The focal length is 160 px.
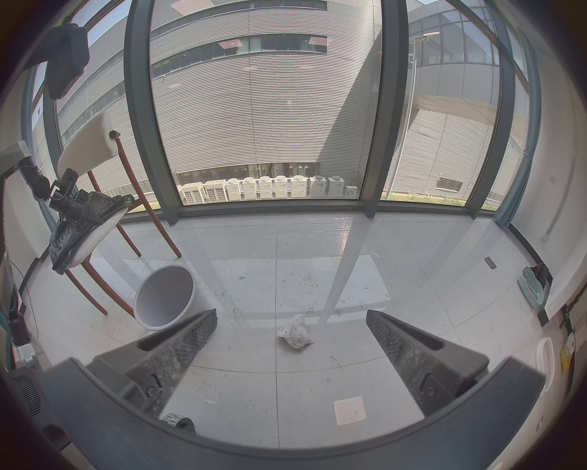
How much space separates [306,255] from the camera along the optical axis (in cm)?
79.3

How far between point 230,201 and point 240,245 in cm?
40.3

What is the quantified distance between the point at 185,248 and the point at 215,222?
27.0cm

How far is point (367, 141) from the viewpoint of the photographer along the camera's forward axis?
0.802 meters

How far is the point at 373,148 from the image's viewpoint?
2.556 feet

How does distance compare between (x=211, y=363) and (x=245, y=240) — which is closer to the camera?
(x=211, y=363)

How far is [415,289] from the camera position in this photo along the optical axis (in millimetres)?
591

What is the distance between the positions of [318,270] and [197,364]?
0.625m

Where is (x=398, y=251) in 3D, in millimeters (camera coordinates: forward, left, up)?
(770, -581, -78)

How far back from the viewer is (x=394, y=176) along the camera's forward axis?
93.4cm

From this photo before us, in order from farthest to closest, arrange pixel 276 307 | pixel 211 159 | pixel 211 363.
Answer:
pixel 211 159
pixel 276 307
pixel 211 363

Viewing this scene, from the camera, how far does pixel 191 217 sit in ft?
3.486

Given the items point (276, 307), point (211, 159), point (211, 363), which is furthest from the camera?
point (211, 159)

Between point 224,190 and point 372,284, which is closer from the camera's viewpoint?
point 372,284

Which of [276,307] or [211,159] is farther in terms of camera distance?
[211,159]

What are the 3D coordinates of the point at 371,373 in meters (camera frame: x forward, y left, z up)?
(0.385, -0.262, -0.449)

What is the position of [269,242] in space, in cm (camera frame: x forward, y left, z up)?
(87.2, 12.3, -3.3)

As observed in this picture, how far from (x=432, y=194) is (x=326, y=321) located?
4.299 feet

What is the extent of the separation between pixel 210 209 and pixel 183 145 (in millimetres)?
465

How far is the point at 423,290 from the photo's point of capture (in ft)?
1.905

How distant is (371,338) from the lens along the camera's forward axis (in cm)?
47.7

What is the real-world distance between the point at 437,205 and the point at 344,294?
123.2cm

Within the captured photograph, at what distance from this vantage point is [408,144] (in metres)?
0.787
